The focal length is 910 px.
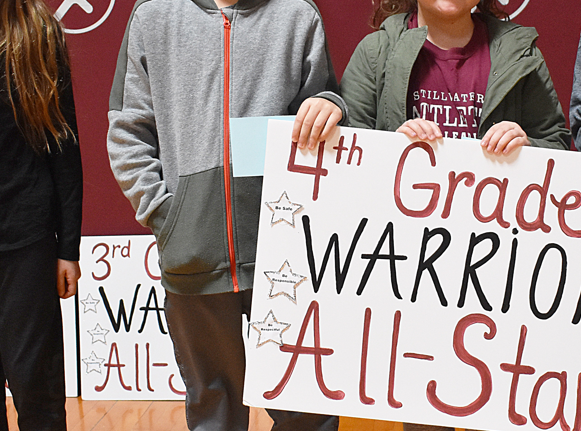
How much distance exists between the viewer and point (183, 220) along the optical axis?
5.92 ft

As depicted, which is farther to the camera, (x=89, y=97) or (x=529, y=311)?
(x=89, y=97)

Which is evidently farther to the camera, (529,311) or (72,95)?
(72,95)

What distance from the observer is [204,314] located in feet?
6.17

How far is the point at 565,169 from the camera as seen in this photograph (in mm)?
1670

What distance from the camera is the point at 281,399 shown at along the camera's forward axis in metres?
1.76

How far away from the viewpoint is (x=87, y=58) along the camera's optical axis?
314 cm

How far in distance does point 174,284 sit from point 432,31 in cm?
72

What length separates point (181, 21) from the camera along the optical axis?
5.96 ft

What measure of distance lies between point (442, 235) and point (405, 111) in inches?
10.0

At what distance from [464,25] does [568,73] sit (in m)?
1.31

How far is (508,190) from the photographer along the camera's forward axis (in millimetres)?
1687

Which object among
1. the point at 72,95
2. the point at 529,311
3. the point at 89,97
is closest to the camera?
the point at 529,311

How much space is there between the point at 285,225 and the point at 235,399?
1.47 ft

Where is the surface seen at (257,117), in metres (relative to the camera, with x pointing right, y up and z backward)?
(-0.06, 0.19, -1.77)

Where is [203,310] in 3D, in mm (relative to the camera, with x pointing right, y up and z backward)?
(-177, -195, -1875)

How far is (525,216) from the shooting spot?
5.53 feet

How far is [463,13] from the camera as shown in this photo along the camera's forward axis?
1.77 m

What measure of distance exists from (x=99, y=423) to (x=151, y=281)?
0.50 m

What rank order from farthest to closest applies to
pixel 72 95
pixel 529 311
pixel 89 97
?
pixel 89 97, pixel 72 95, pixel 529 311

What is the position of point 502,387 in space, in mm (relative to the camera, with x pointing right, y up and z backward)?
(404, -327, -1698)

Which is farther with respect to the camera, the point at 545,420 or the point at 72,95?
the point at 72,95

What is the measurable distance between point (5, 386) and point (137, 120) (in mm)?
1023
